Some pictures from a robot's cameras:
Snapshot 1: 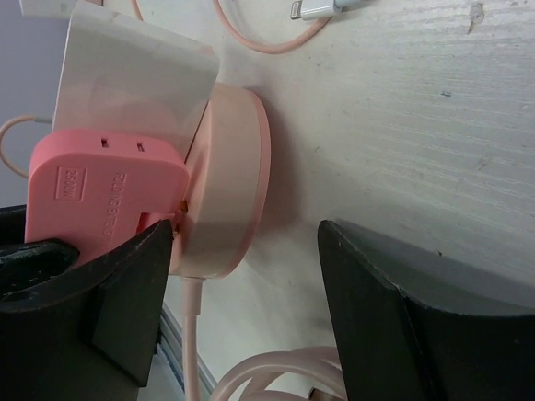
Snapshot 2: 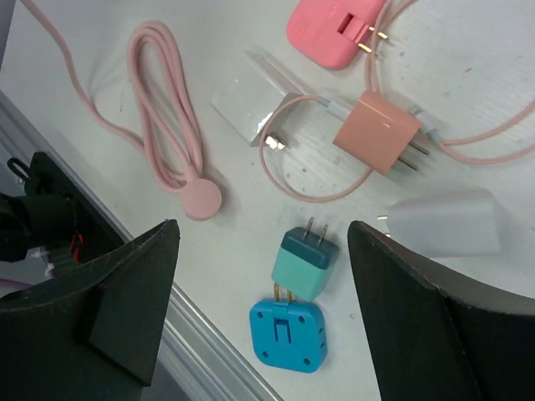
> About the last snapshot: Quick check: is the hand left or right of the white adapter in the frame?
left
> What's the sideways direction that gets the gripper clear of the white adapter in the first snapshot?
right
